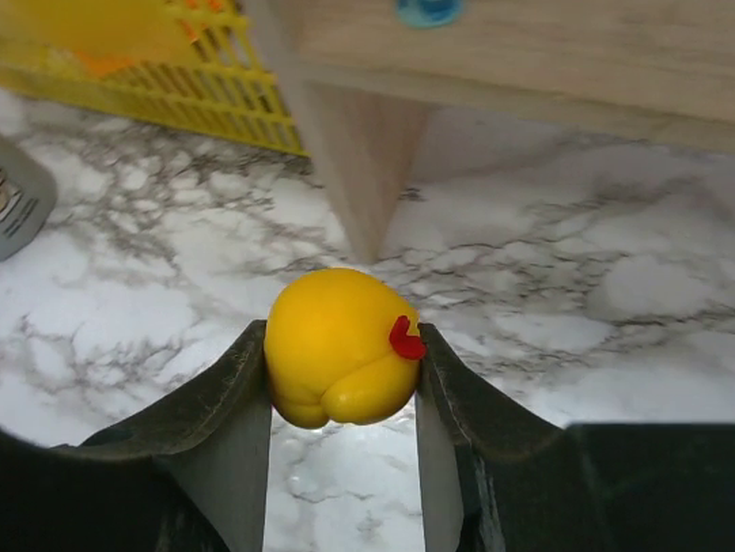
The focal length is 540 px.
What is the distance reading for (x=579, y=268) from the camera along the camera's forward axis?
0.375 meters

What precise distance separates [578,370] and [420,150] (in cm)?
20.7

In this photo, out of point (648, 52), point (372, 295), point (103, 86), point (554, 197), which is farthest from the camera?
point (103, 86)

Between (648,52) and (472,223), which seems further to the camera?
(472,223)

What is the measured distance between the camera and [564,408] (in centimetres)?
34.3

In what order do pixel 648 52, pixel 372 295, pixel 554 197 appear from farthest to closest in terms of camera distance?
pixel 554 197 > pixel 648 52 > pixel 372 295

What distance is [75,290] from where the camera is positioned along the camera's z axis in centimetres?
43.9

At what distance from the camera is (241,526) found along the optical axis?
9.2 centimetres

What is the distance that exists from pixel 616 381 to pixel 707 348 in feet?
0.205

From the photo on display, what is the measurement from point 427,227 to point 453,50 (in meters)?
0.219

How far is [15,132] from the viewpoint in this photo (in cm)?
51.9

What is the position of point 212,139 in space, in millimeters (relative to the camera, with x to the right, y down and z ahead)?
(-138, -122, 473)

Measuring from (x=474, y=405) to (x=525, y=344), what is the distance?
0.946ft

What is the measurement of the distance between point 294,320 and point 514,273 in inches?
11.29

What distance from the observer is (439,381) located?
3.96 inches

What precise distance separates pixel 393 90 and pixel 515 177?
23.2 cm

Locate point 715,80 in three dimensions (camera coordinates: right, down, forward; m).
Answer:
(0.113, -0.064, 0.170)

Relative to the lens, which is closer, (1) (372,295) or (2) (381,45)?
(1) (372,295)

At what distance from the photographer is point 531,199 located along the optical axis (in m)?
0.401

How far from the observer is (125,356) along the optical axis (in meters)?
0.408

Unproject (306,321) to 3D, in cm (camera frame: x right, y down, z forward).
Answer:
(-1.4, 1.0, 12.0)

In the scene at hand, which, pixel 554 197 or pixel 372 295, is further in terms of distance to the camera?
pixel 554 197

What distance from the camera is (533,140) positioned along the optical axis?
419 mm
